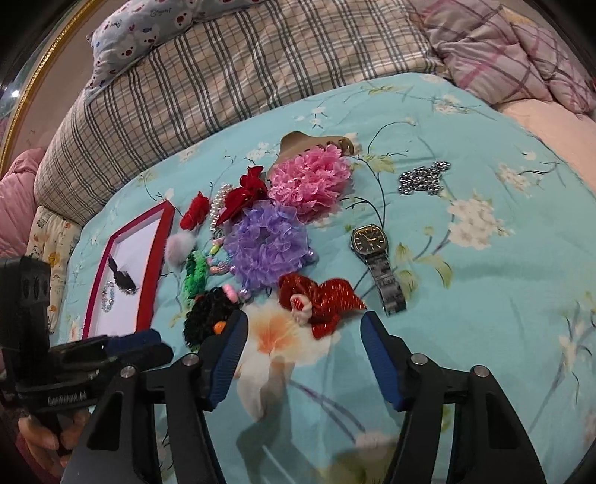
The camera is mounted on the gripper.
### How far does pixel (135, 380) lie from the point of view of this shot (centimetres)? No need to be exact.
about 6 centimetres

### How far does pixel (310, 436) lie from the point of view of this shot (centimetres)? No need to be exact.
about 10 centimetres

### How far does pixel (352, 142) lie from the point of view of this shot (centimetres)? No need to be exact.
about 27 centimetres

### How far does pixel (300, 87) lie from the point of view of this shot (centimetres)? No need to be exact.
about 42 centimetres

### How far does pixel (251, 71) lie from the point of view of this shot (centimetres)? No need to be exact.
about 38 centimetres

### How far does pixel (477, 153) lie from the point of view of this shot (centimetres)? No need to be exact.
about 19 centimetres

